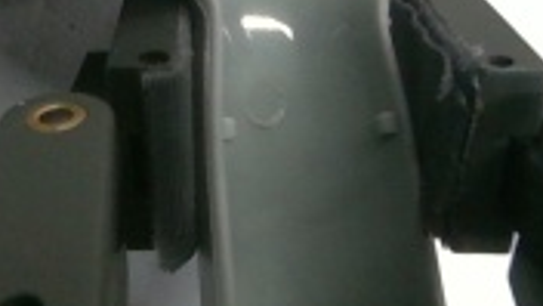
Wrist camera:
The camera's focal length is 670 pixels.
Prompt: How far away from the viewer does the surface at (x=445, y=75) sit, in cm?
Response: 8.1 centimeters.

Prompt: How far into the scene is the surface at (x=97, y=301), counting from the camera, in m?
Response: 0.052 meters.

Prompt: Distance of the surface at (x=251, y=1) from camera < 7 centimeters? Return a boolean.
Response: False

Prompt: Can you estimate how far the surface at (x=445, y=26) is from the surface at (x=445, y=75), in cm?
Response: 0.8 centimeters.

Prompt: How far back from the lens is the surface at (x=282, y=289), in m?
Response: 0.077 meters.

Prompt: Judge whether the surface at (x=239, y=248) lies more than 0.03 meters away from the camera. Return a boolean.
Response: True

